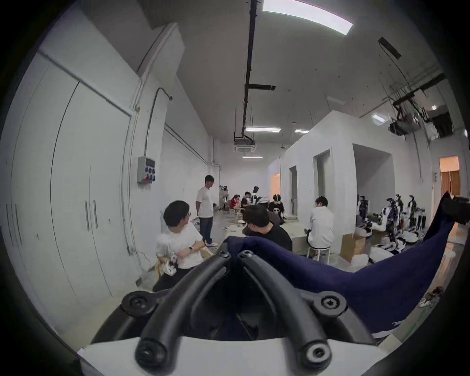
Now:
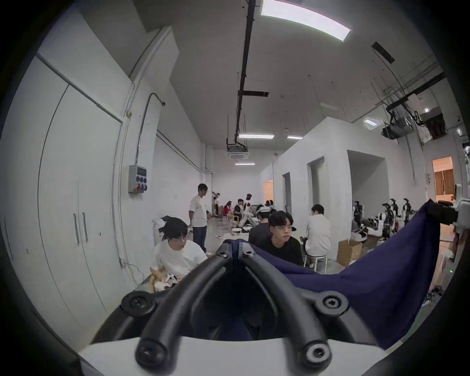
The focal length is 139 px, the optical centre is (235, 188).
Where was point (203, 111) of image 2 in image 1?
[210, 104]
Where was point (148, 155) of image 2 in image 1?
[157, 147]
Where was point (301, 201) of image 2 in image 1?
[307, 194]
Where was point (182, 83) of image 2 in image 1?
[189, 78]
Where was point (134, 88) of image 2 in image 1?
[142, 84]
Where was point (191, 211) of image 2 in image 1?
[198, 202]
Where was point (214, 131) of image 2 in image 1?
[222, 125]
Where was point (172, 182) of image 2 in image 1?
[180, 175]
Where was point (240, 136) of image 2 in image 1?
[247, 129]
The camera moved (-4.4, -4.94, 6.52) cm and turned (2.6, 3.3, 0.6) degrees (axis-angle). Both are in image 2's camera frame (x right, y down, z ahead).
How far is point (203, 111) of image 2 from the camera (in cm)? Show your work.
In image 1: (210, 104)
Lens distortion: too large to triangulate
Depth by eye ≈ 571.6 cm
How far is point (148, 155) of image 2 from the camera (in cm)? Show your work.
In image 1: (157, 147)
Lens distortion: too large to triangulate
Depth by eye ≈ 205.1 cm
